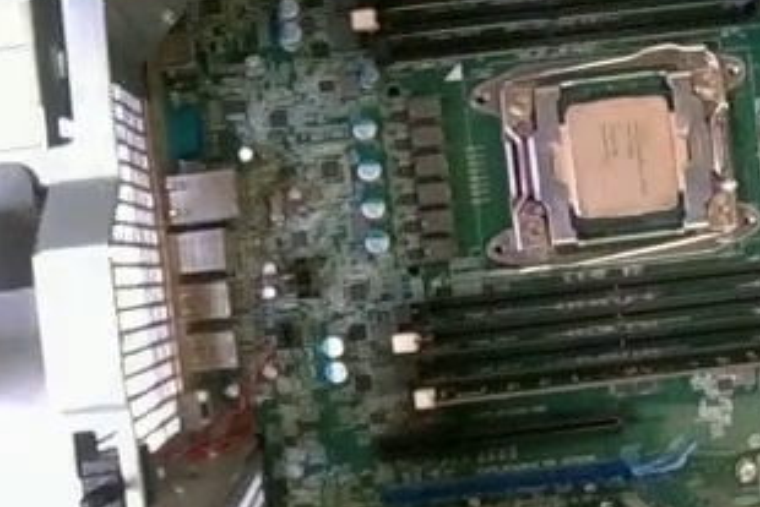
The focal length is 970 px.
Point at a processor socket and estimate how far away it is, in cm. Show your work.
Pixel: (619, 140)
Opposite edges: (508, 168), (730, 143)
Size in pixels = sqrt((730 - 508)^2 + (168 - 143)^2) = 223 px
True size: about 8.2 cm
Depth = focal length * true size / size in pixels = 970 * 8.2 / 223 = 35.7 cm
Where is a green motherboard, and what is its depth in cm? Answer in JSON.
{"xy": [533, 434], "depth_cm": 35.5}
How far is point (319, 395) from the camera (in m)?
0.359
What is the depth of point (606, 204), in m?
0.350
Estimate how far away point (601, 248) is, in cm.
35.6
